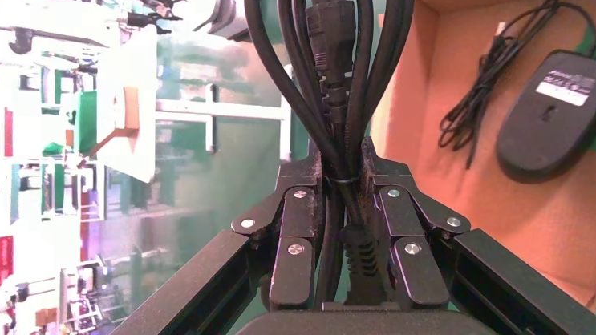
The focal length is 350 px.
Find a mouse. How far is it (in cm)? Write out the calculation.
Position in the image: (556, 115)
Edges: (516, 179), (592, 58)
Size in the image = sqrt((592 - 516)^2 + (179 - 58)^2) = 143 px
Real size ≈ 10.6 cm
Distance from the camera = focal length * real size / size in the image = 350 * 10.6 / 143 = 25.9 cm
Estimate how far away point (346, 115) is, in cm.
14.2
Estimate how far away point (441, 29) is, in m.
0.350
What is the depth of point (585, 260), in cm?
26.6
